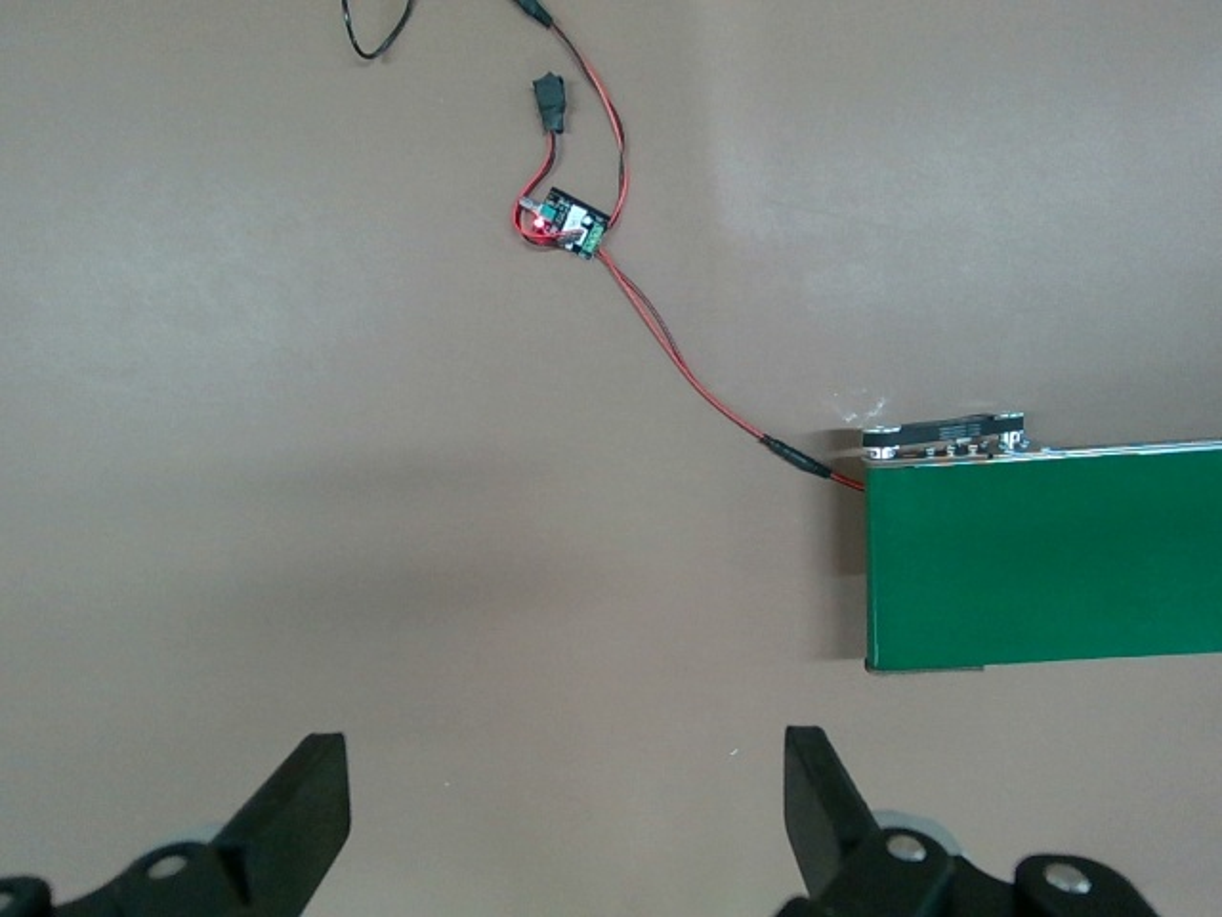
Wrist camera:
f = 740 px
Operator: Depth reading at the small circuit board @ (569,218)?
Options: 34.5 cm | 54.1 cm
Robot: 54.1 cm
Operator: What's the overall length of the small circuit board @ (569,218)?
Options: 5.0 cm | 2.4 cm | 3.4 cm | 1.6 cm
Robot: 5.0 cm
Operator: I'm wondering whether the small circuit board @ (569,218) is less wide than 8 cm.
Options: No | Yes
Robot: Yes
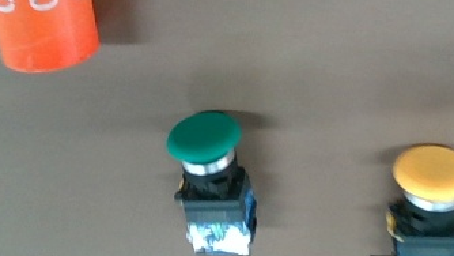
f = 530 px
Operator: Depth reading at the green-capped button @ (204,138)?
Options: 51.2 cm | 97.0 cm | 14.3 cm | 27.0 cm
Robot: 27.0 cm
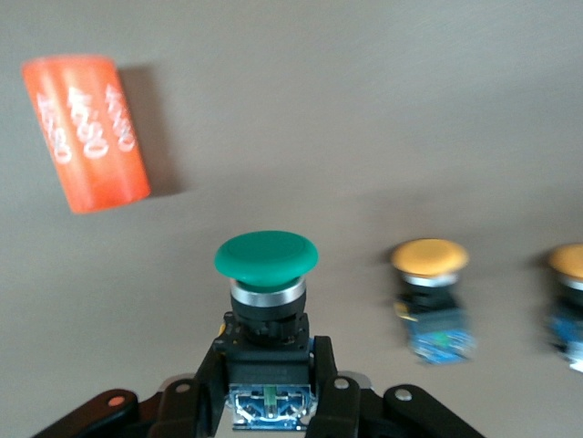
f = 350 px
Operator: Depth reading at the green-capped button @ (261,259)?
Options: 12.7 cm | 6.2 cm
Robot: 12.7 cm
